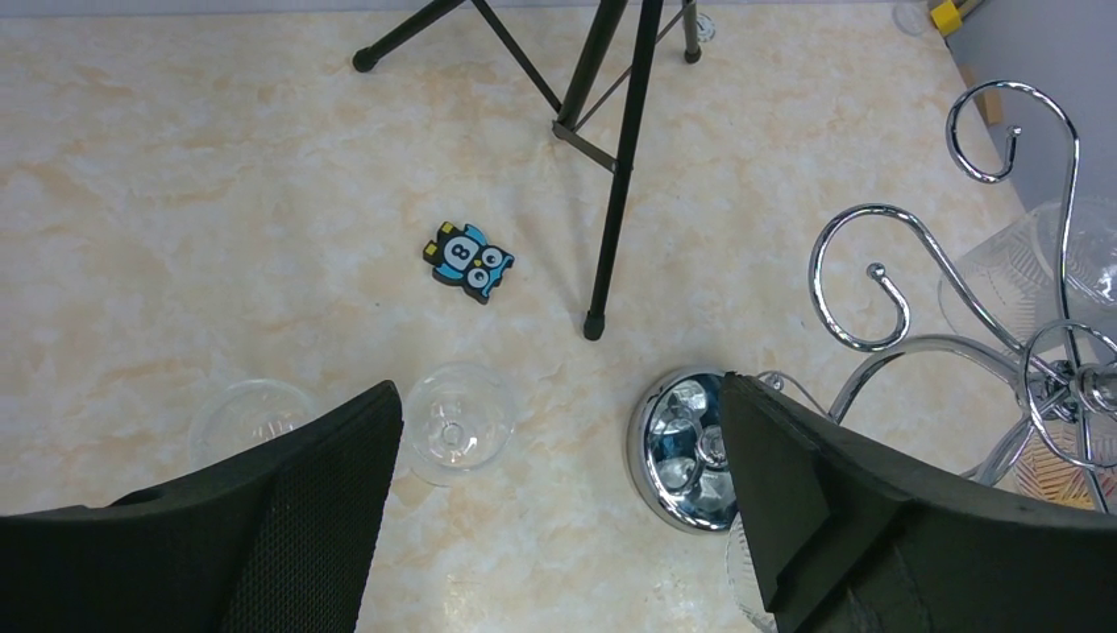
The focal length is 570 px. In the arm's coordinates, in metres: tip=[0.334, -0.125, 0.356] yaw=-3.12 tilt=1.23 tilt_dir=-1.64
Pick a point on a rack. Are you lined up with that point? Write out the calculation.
Rack: pixel (1064, 389)
Spot straight below the gripper: (471, 481)
Offset right in the image ≈ 0.202 m
Offset up in the image ≈ 0.015 m
Image right, in the arm's axes = (cos(yaw), sin(yaw)) = (cos(-3.12), sin(-3.12)) = (-1.000, -0.022)
Image up, in the arm's axes = (-sin(yaw), cos(yaw)) = (0.022, -1.000)
Move = offset right × image right + offset up × image up = 0.202 × (-1.000, -0.022) + 0.015 × (0.022, -1.000) = (-0.202, -0.019) m
Target = tip + move = (0.334, -0.125) + (-0.202, -0.019) = (0.132, -0.144) m
Distance to move = √((-0.202)² + (-0.019)²) = 0.203 m
Lined up (within 0.02 m)? 0.203 ≥ 0.02, so no
